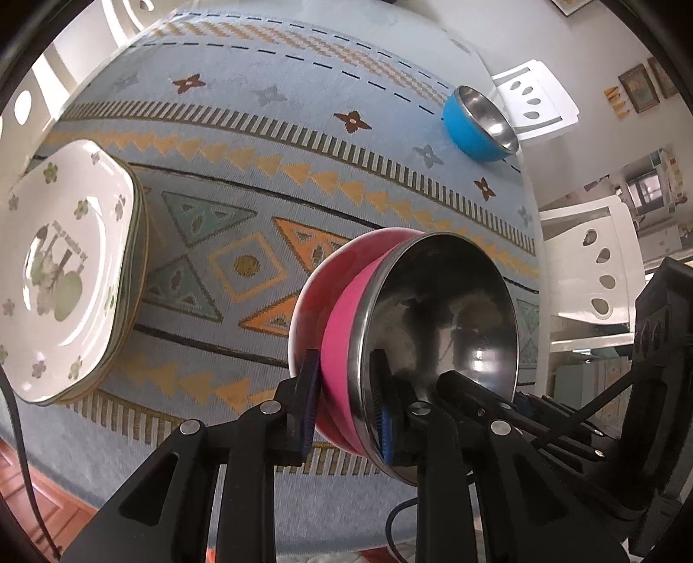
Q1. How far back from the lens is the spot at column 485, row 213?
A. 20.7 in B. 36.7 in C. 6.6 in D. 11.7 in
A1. D. 11.7 in

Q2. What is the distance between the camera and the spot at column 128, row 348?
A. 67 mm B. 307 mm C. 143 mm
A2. C. 143 mm

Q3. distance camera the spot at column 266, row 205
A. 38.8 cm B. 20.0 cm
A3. B. 20.0 cm

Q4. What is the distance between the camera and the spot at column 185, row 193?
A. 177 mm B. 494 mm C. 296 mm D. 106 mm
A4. A. 177 mm

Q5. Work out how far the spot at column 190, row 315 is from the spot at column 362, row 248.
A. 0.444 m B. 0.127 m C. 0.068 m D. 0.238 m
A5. B. 0.127 m

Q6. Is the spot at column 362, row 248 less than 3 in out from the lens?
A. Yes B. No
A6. B. No

